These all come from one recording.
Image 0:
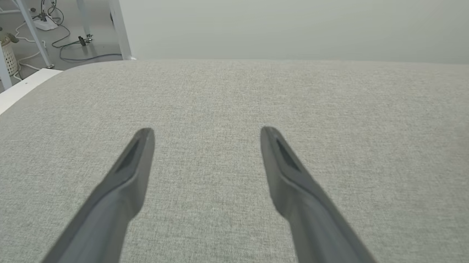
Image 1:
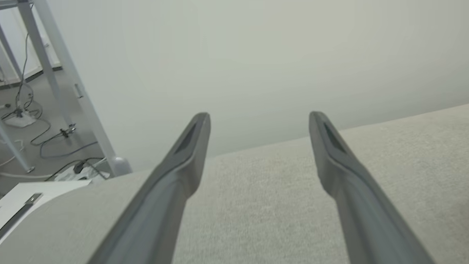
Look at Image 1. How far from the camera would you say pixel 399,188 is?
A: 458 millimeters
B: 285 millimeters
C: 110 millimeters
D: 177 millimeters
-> B: 285 millimeters
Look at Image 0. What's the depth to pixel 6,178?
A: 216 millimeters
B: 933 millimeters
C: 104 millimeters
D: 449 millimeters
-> A: 216 millimeters
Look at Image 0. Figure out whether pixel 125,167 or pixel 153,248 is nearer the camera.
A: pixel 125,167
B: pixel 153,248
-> A: pixel 125,167
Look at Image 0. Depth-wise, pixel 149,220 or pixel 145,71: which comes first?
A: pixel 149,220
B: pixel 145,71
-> A: pixel 149,220
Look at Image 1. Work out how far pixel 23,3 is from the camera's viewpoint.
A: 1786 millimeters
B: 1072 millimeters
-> B: 1072 millimeters
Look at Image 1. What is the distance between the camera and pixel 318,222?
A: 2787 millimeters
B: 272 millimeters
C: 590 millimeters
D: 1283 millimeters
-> B: 272 millimeters
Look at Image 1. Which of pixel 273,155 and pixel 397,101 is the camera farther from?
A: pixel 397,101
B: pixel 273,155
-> A: pixel 397,101
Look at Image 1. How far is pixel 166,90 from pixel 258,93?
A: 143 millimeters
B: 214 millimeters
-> B: 214 millimeters
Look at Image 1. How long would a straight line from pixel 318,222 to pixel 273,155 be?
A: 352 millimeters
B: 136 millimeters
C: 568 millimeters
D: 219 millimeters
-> B: 136 millimeters
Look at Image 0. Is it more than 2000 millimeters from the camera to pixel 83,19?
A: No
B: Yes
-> A: No
